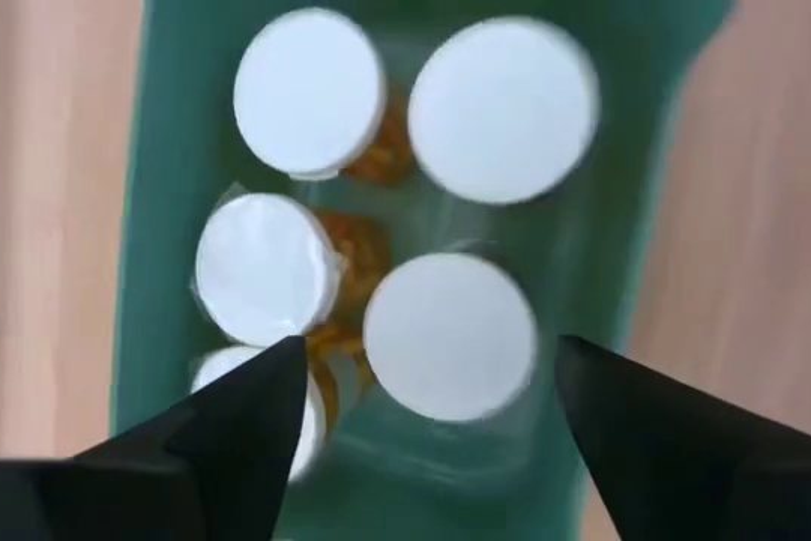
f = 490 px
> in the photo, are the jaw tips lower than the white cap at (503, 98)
Yes.
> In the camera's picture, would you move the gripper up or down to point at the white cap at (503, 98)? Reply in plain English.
Go up to aim at the white cap at (503, 98).
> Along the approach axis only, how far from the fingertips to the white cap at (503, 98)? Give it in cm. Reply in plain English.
2.9 cm or so.
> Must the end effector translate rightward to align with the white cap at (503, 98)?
Yes
